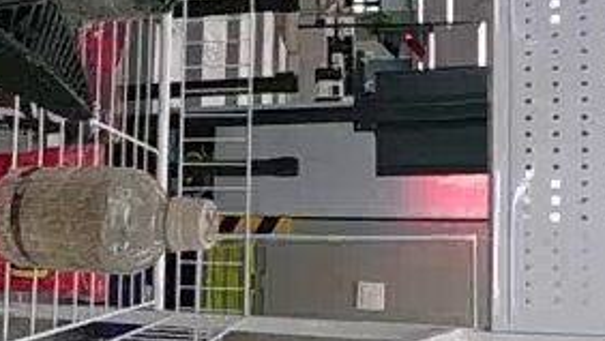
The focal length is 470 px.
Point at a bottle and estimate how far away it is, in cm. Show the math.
Location: (80, 219)
Edges: (104, 168), (104, 271)
Apparent size = 271 − 168 = 103 px
Actual size ≈ 5.8 cm
Depth = focal length × actual size / apparent size = 470 × 5.8 / 103 = 26.5 cm
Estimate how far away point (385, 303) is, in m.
2.038
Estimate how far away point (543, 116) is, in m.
0.443
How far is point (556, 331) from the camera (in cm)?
43.6
